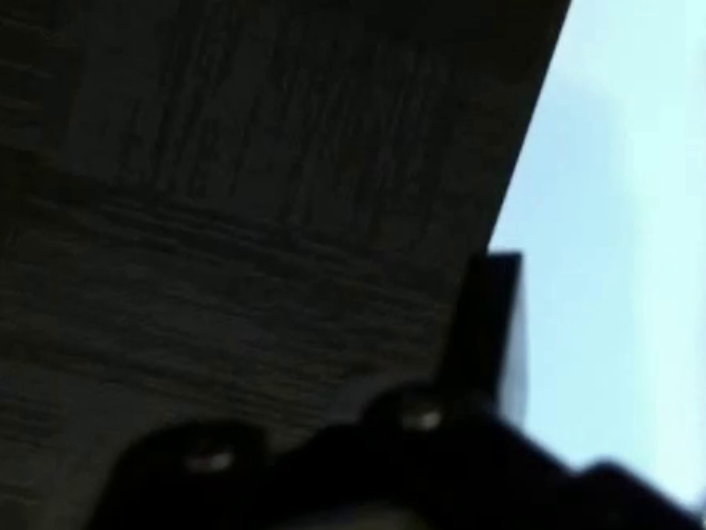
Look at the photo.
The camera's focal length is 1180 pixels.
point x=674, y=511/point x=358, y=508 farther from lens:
point x=358, y=508
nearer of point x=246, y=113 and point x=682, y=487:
point x=682, y=487
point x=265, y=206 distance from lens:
0.923 m
